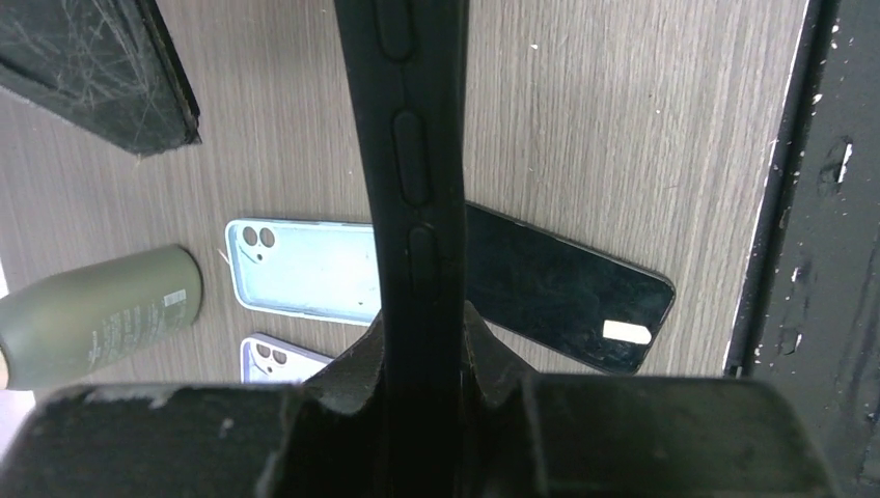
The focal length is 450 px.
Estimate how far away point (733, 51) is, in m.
0.226
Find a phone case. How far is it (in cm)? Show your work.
Location: (301, 261)
Edge pixels: (301, 317), (305, 222)
Span in the image = sqrt((305 - 301)^2 + (317 - 222)^2) = 95 px
True span ≈ 7.8 cm
Distance from the camera = focal length * true span / span in the image = 450 * 7.8 / 95 = 36.9 cm
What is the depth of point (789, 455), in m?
0.031
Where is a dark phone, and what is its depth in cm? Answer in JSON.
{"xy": [548, 287], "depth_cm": 28.2}
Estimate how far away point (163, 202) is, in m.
0.388
